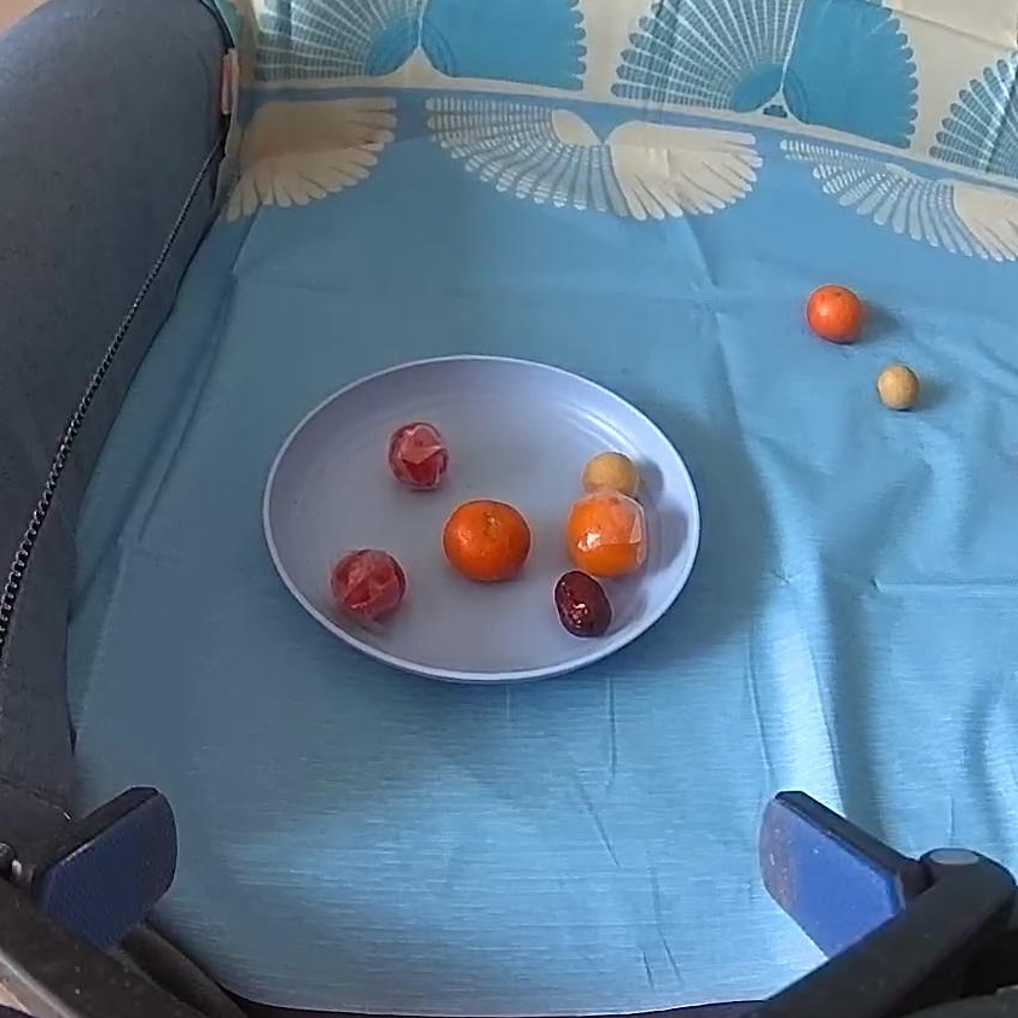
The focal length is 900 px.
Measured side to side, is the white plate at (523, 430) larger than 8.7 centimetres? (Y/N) Y.
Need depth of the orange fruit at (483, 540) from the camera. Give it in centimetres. Estimated at 39.1 centimetres.
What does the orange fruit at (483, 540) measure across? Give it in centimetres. Probably around 3.9 centimetres.
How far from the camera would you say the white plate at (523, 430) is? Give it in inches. It's about 18.0 inches away.
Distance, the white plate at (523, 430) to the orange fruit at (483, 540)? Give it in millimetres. Somewhere around 91 millimetres.
